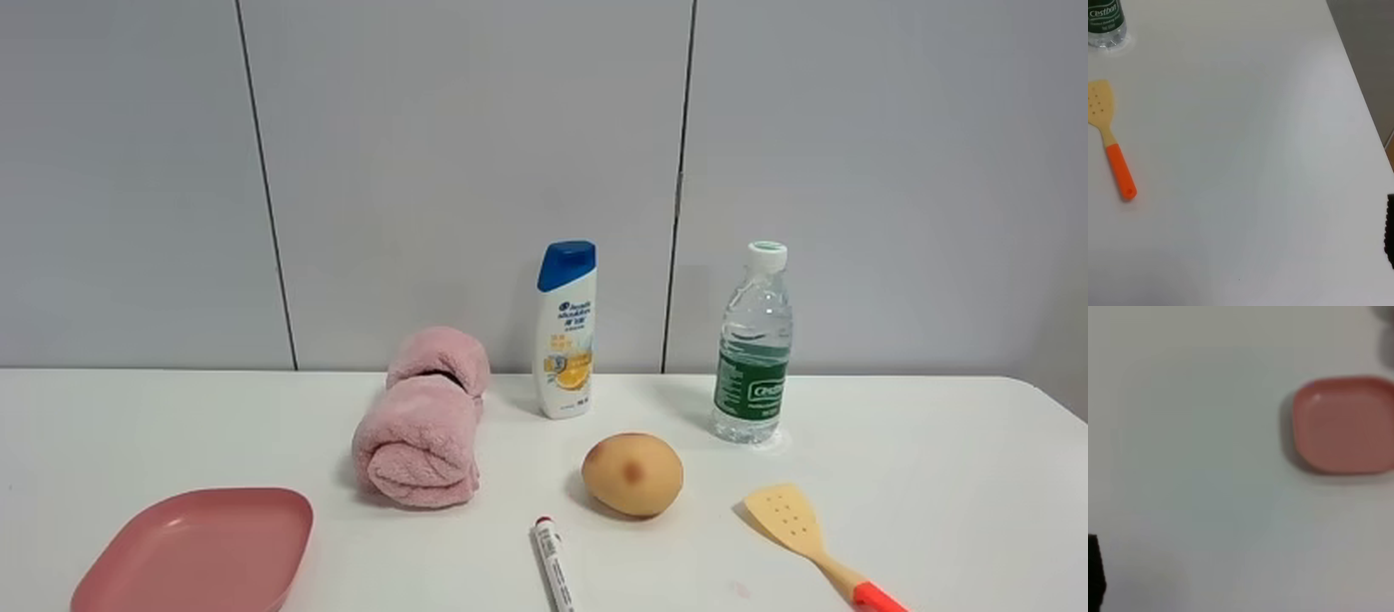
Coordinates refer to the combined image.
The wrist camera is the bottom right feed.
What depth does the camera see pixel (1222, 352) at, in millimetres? 551 mm
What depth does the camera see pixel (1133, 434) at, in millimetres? 464 mm
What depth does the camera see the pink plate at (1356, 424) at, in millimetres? 456 mm
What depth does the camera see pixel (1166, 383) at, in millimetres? 515 mm
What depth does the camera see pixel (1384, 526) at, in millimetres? 378 mm
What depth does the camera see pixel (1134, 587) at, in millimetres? 351 mm
